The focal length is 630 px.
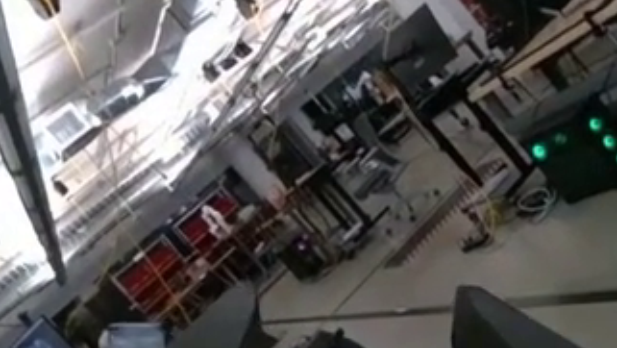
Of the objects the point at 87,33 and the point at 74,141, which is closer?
the point at 87,33

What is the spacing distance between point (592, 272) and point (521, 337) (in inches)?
122.55

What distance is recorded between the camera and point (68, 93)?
15.136 ft

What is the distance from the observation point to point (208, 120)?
17.206 feet

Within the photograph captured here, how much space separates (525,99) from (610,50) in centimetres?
55.1

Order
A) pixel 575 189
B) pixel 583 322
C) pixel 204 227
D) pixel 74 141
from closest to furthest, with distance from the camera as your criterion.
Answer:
pixel 583 322 < pixel 575 189 < pixel 74 141 < pixel 204 227

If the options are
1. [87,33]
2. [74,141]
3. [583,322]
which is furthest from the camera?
[74,141]

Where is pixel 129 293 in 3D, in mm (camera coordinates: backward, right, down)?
(-5007, -1451, 970)

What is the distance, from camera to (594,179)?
3.525 meters

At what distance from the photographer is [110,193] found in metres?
5.068

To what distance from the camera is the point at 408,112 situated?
178.35 inches

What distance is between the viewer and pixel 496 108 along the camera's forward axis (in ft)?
14.029

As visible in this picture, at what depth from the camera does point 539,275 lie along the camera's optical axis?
128.06 inches

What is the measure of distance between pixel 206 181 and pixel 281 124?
0.800 m

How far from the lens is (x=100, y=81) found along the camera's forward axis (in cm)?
477.0

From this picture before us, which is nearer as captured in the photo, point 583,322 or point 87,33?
point 583,322

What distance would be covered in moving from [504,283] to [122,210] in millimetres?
3126

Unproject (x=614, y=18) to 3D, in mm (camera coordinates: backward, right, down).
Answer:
(-3040, 1476, -749)

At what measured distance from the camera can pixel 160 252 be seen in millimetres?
5121

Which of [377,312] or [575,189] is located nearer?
[575,189]

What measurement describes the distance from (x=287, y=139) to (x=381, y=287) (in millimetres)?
1471

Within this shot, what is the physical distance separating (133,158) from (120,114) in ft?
1.210

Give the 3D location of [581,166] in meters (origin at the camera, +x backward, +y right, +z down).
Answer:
(-3.542, 1.555, -0.041)
